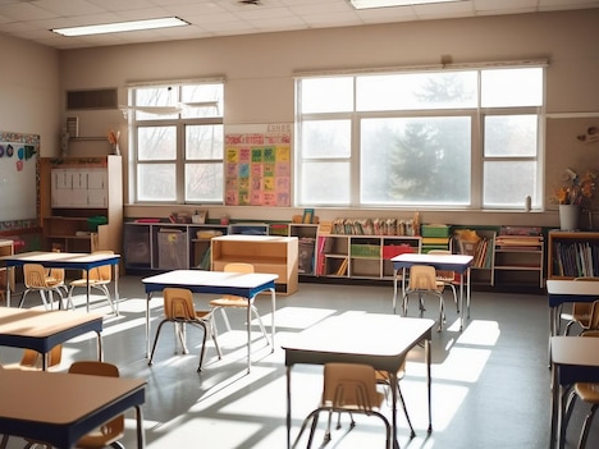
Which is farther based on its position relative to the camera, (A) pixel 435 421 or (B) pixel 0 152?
(B) pixel 0 152

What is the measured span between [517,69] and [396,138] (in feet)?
6.18

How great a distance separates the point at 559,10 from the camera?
8.95 m

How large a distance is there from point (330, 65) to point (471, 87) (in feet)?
6.70

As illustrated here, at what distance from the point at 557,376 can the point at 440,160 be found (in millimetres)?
6765

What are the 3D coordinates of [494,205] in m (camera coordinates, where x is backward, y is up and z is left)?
(-9.46, 0.27, -2.72)

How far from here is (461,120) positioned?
9.54m

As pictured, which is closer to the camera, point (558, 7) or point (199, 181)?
point (558, 7)

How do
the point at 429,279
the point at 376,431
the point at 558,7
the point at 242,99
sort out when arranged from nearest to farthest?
the point at 376,431, the point at 429,279, the point at 558,7, the point at 242,99

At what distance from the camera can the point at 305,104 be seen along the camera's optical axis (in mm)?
10208

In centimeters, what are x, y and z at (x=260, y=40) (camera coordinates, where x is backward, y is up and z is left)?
(-1026, 281, 60)

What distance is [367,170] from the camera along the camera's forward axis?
10.0 m

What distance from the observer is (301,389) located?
4.94 metres

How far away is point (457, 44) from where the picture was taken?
9362 mm

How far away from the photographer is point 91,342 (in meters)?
6.32

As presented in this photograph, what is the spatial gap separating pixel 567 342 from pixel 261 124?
733 cm

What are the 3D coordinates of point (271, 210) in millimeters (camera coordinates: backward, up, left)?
(-10297, 215, 422)

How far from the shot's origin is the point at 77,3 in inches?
335

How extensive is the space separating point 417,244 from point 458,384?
4475mm

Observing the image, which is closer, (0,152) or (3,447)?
(3,447)

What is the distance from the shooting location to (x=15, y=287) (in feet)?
31.5

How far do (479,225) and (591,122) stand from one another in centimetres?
196

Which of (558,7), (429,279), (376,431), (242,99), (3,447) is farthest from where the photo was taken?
(242,99)
